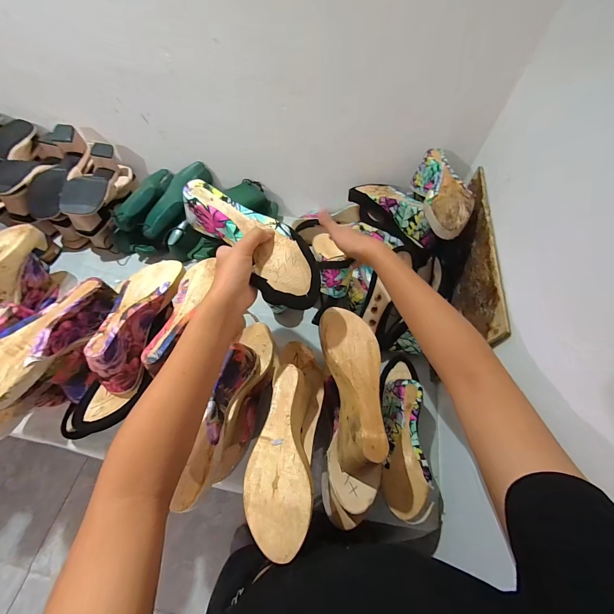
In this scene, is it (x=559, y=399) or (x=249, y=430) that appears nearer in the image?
(x=559, y=399)

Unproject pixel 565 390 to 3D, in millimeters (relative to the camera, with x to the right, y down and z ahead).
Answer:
(263, 84, 295)

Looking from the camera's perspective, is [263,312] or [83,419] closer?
[83,419]

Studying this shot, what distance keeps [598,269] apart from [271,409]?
0.46m

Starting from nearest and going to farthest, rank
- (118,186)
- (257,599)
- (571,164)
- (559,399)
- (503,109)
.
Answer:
1. (559,399)
2. (257,599)
3. (571,164)
4. (503,109)
5. (118,186)

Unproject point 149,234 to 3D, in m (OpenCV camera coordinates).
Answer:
(-0.384, -0.177, 0.708)

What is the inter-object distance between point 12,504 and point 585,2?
81.54 inches

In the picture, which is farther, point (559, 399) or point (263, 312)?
point (263, 312)

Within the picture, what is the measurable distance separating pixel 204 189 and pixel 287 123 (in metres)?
0.52

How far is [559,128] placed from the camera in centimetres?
41.9

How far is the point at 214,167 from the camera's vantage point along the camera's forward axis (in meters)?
0.80

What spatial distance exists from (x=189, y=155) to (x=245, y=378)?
64.5 centimetres

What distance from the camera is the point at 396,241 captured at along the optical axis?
0.59 metres

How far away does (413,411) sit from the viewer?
0.49 meters

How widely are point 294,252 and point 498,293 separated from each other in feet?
1.04

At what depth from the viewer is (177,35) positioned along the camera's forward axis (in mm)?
654

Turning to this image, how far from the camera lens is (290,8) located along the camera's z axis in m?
0.65

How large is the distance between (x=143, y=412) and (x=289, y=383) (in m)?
0.18

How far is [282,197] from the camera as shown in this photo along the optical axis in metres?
0.85

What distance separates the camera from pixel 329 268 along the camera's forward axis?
1.874ft

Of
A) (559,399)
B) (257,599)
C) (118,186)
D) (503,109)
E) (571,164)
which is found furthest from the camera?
(118,186)

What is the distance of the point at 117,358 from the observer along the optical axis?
0.44 m

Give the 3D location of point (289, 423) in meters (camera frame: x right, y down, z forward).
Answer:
(-0.023, 0.150, 0.376)
